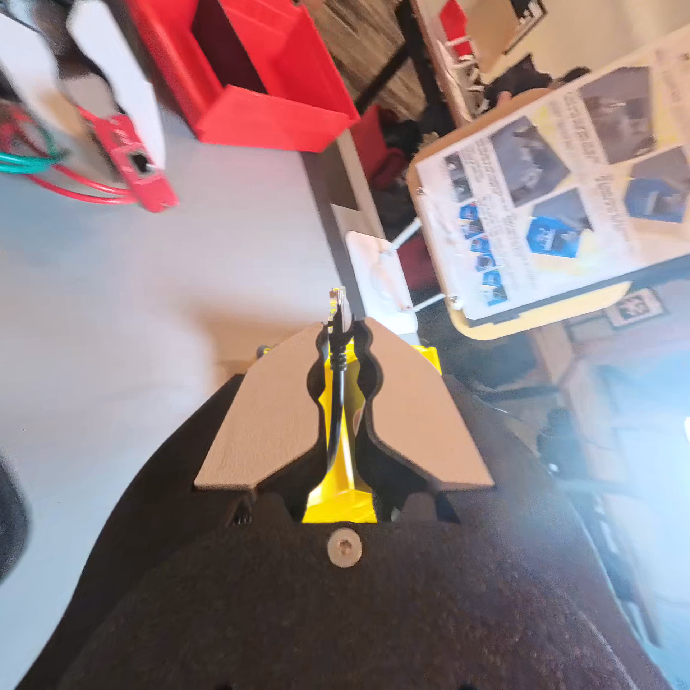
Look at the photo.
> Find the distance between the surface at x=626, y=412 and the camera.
2.12 m
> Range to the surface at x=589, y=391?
1.78 m
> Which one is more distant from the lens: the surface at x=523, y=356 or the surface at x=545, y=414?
the surface at x=545, y=414
